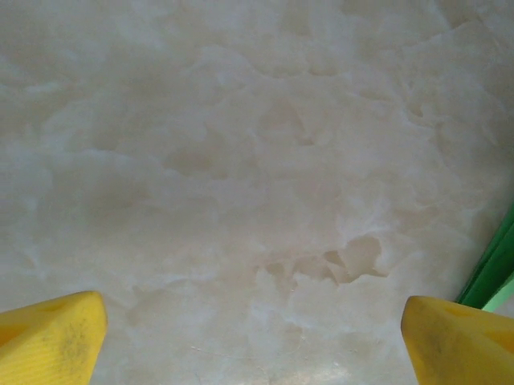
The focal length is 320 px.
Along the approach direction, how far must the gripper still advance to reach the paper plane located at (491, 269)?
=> About 102 mm
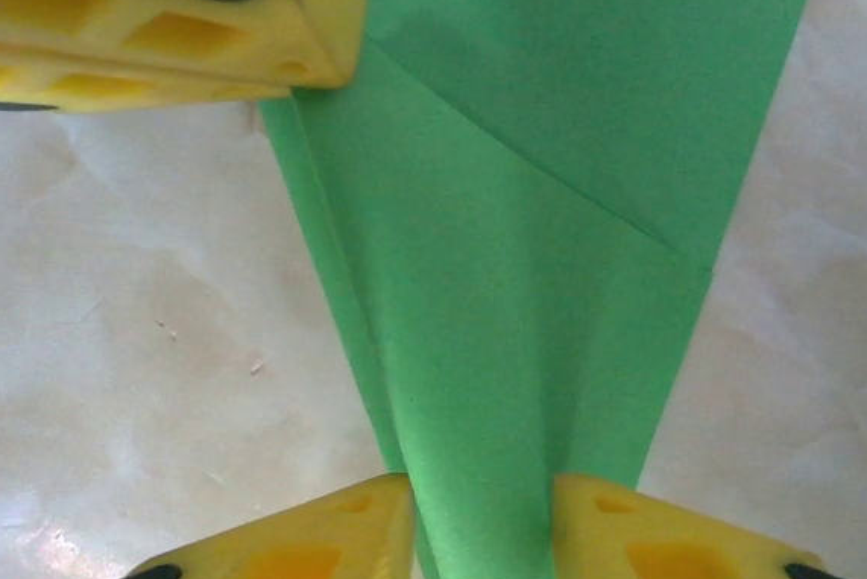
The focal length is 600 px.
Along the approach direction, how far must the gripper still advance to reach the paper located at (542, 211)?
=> About 37 mm
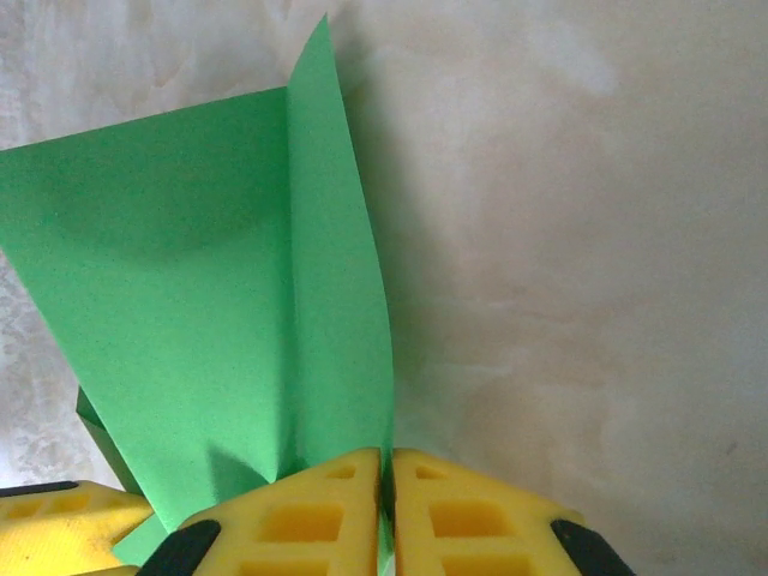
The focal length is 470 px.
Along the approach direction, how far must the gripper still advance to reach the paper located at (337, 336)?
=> About 23 mm
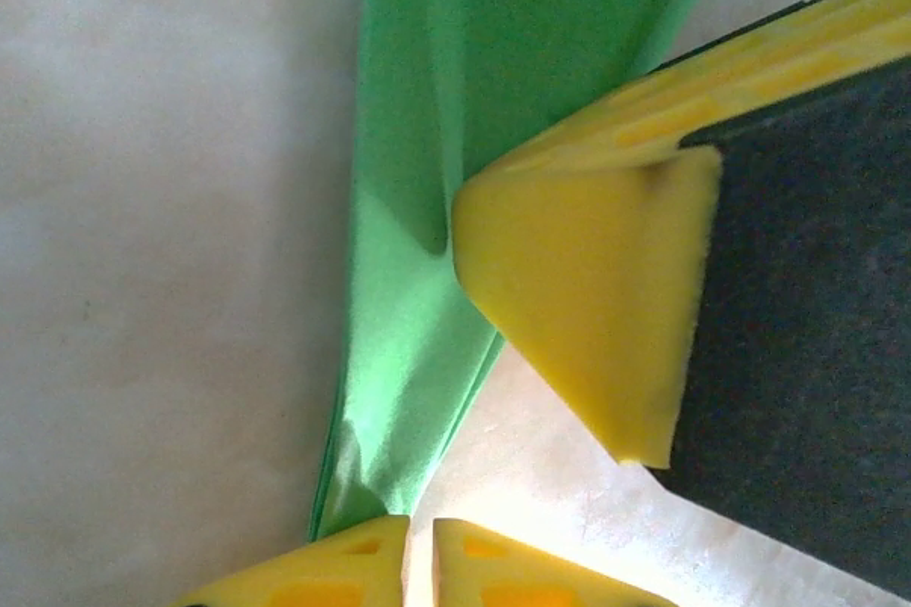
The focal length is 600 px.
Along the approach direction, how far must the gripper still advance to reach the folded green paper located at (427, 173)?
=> About 14 mm
